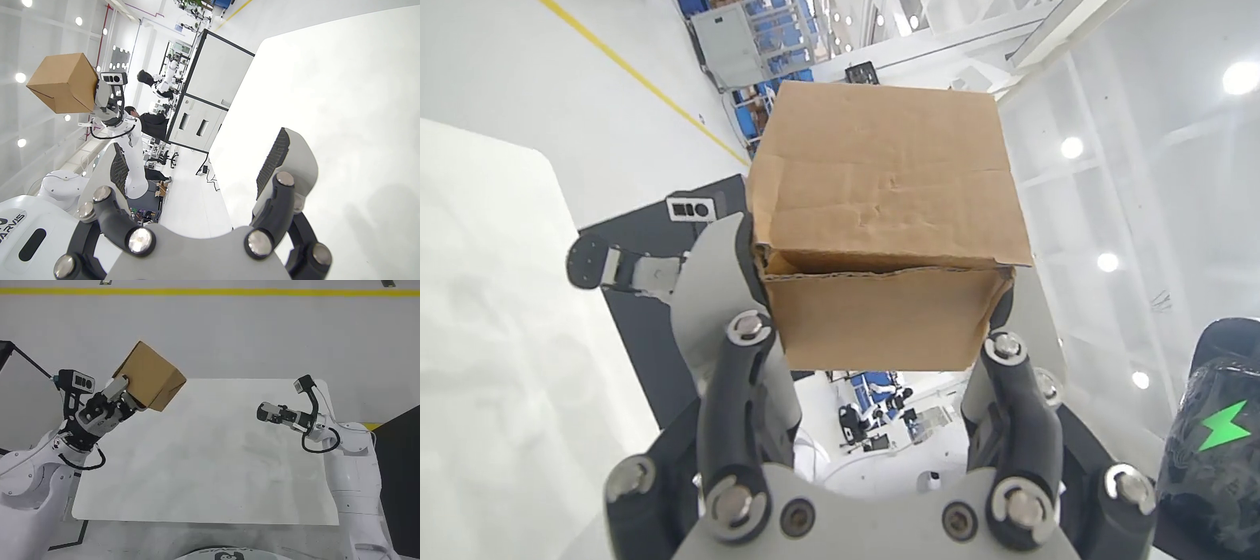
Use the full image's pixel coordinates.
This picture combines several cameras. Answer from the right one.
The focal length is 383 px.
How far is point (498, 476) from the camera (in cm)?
40.6
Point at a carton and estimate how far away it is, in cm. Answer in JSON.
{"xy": [882, 185], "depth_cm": 10.6}
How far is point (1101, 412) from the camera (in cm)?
742.3
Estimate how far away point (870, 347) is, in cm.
13.0
